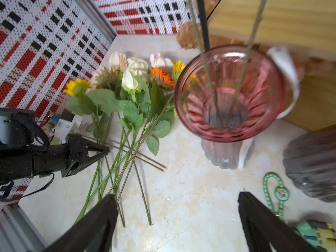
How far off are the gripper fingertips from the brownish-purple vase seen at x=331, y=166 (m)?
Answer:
0.20 metres
